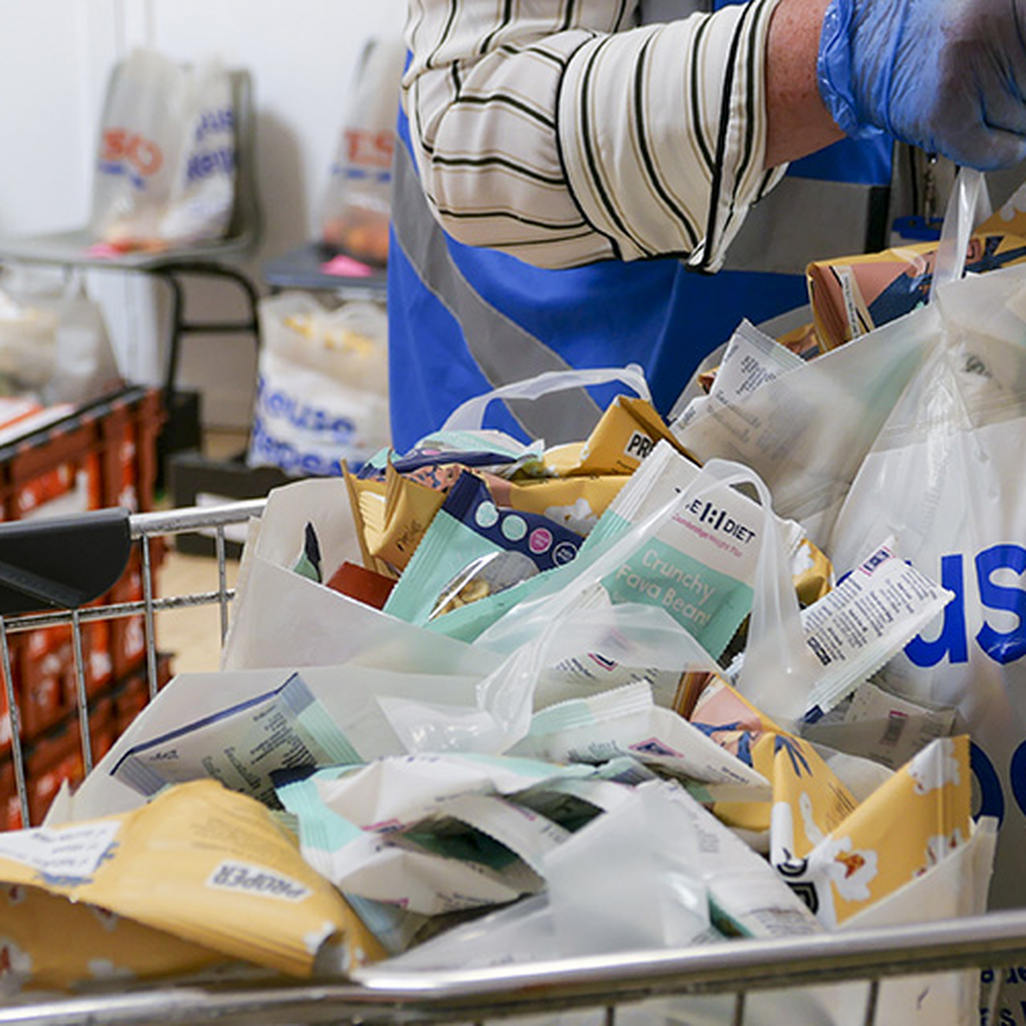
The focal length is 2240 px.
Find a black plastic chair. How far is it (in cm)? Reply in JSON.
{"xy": [175, 269], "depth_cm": 382.3}
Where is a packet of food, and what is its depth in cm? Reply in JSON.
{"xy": [140, 897], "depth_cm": 88.8}
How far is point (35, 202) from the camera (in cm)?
434.9
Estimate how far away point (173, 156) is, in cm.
394.6
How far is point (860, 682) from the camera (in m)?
1.064
